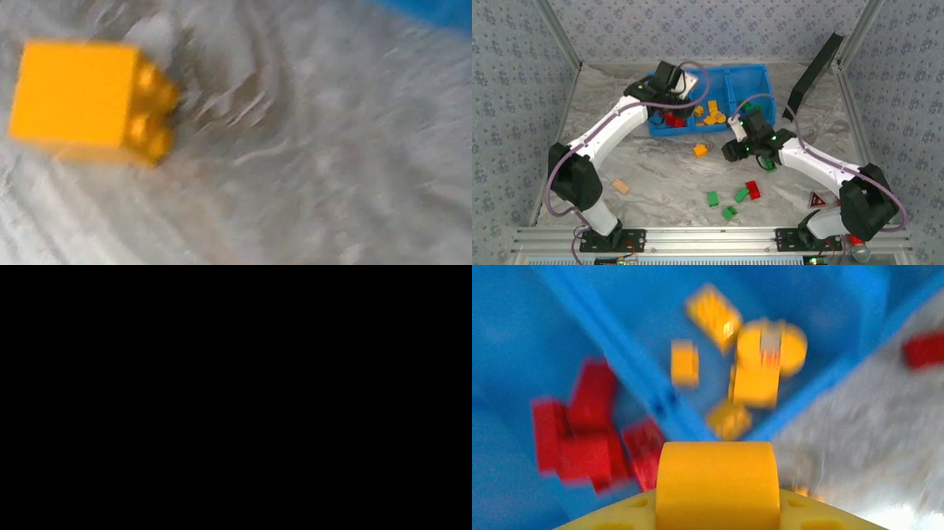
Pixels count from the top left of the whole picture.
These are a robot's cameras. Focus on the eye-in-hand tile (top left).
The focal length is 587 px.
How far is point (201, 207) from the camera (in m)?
0.20
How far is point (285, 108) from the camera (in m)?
0.20
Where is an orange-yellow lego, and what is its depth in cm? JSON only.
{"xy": [95, 99], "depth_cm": 17.6}
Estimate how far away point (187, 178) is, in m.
0.20
